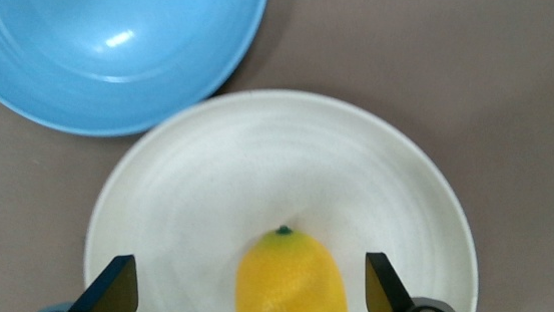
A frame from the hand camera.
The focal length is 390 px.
tool tip to the plate at (203, 178) along axis: 2.7 inches
the lemon at (291, 294) in-plane TCP correction: right: 0.7 inches, then down: 0.8 inches
in-plane offset from the gripper axis to the plate at (203, 178): left: 1.3 inches, then up: 0.7 inches
